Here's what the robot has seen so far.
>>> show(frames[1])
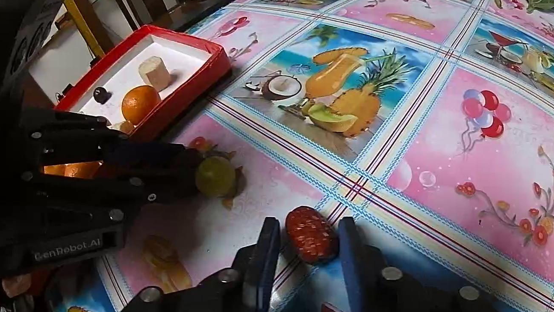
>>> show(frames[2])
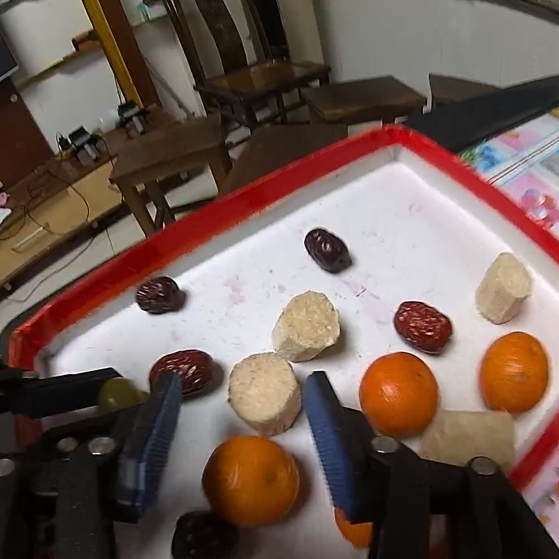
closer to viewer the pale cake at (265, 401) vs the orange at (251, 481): orange
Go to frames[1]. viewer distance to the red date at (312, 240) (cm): 11.3
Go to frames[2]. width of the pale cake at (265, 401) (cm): 2.8
